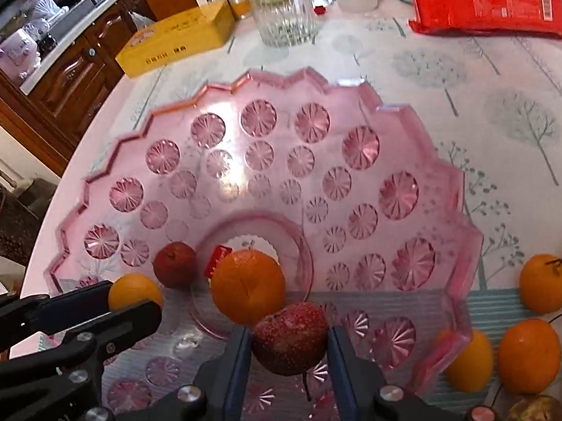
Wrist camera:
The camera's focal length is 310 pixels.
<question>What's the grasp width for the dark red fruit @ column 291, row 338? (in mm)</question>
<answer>I'd estimate 31 millimetres.</answer>
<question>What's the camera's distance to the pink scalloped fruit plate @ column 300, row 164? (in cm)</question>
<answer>Its depth is about 22.2 centimetres.</answer>
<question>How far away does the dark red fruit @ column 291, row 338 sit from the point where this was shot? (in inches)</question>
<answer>It's 4.5 inches away.</answer>
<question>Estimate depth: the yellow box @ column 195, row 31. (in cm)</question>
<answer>About 34.5 centimetres from the camera.</answer>
